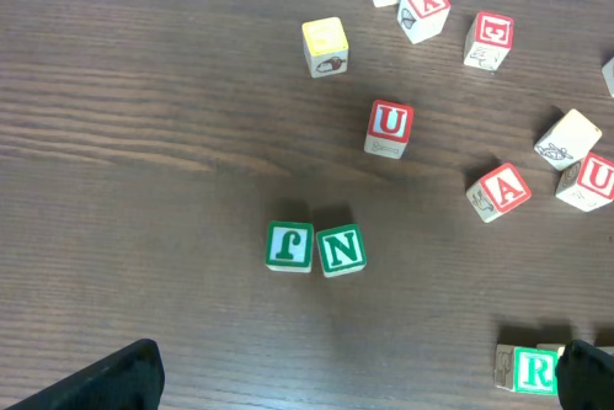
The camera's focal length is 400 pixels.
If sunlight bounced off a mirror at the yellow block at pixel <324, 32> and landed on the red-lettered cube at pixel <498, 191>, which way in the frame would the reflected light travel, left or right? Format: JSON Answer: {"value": "right"}
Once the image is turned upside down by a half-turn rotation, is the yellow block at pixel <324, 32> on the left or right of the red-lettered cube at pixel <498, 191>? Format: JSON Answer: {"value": "right"}
